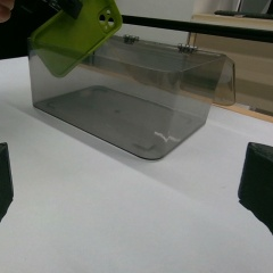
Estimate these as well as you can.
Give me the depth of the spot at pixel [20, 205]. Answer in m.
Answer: 0.191m
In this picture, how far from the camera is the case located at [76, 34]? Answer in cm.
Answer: 36.2cm
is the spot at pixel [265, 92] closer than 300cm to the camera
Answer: yes
